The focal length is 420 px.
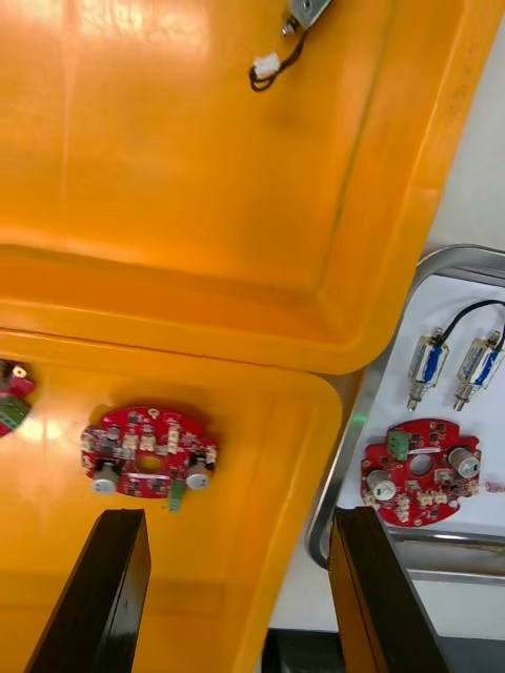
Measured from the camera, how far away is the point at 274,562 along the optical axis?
254 mm

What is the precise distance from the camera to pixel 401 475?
305mm

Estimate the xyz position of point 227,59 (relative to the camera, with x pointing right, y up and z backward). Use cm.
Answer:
(-0.7, 13.3, -20.4)

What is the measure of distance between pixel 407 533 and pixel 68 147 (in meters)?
0.368

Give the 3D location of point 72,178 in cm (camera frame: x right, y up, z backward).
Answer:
(-9.1, 7.9, -22.0)

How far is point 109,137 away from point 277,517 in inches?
9.17

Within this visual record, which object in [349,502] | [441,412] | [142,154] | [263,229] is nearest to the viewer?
[142,154]

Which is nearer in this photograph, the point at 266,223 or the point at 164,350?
the point at 164,350

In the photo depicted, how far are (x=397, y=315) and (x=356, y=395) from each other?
0.086 meters

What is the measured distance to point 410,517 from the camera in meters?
0.314

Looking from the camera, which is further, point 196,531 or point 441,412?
point 196,531

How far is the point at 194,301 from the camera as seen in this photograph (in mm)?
213

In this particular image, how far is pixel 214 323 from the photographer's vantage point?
0.636 ft

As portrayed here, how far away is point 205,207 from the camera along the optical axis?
231 mm

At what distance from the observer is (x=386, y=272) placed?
0.184 meters

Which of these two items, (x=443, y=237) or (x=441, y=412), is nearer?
(x=443, y=237)

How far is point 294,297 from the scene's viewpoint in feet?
0.821

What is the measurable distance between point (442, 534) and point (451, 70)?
1.122 feet

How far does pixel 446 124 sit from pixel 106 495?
310mm

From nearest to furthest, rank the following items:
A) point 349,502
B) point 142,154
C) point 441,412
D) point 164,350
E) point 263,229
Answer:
point 164,350, point 142,154, point 263,229, point 441,412, point 349,502

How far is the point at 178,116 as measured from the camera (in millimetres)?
213

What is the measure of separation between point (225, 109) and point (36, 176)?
106mm

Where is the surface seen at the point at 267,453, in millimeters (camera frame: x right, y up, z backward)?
(17, -88, -284)
